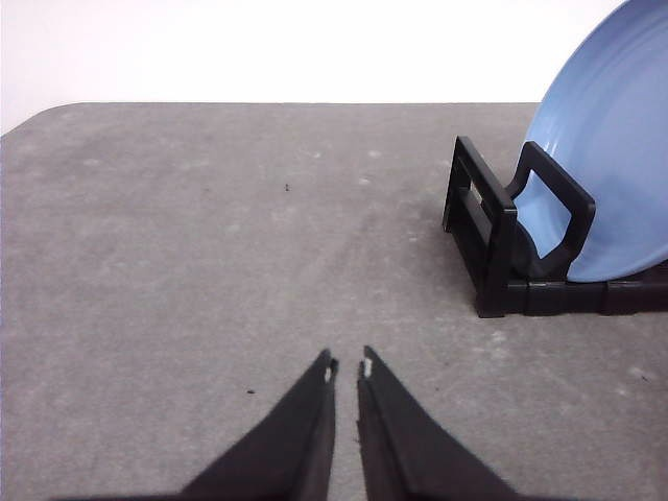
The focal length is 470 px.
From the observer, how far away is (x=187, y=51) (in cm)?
65.9

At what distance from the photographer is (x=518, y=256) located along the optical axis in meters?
0.33

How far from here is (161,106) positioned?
0.68m

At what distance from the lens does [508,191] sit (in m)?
0.37

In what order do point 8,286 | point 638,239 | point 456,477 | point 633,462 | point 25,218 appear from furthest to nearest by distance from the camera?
point 25,218
point 8,286
point 638,239
point 633,462
point 456,477

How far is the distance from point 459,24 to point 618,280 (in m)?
0.48

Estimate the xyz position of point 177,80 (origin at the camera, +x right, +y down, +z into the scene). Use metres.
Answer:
(-0.242, -0.242, 0.681)

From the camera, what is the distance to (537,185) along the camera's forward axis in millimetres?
366

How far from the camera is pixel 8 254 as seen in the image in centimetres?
36.2

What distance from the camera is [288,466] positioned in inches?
2.93

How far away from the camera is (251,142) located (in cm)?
56.5

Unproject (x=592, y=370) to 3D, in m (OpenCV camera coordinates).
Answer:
(0.140, 0.069, 0.273)

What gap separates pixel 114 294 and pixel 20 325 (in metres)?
0.06

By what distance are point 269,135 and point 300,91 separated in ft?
0.47

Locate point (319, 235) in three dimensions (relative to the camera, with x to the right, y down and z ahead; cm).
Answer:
(-2.3, -1.2, 39.1)

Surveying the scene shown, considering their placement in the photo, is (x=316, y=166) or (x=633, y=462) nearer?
(x=633, y=462)

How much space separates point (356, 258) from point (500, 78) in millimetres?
472

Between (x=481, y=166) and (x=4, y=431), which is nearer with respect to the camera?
(x=4, y=431)

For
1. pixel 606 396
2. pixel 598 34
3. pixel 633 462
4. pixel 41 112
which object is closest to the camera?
pixel 633 462

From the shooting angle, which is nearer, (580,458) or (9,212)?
(580,458)

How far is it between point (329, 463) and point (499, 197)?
21.1 cm

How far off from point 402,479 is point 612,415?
223mm

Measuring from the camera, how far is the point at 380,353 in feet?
0.92
